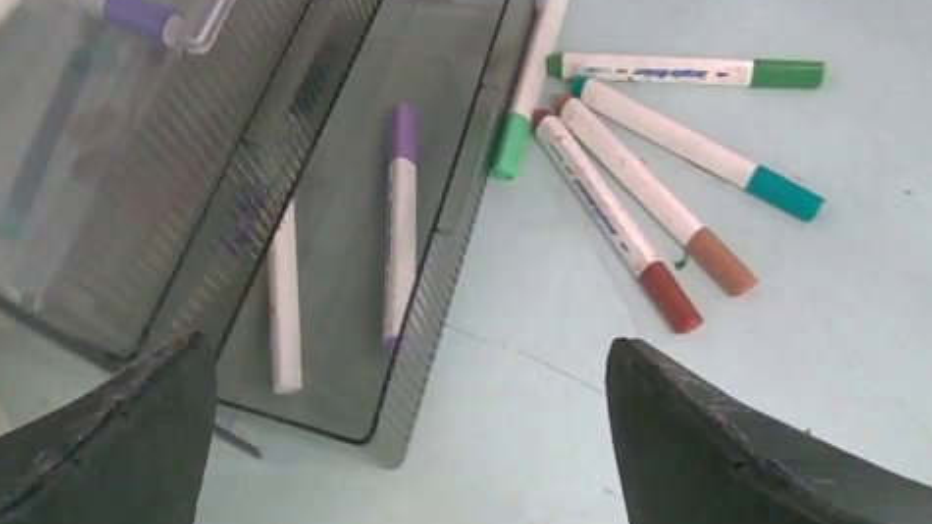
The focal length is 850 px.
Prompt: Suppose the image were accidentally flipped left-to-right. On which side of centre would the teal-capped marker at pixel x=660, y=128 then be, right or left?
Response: left

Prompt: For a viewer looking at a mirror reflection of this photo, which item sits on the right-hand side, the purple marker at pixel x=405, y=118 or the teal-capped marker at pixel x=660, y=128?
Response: the purple marker

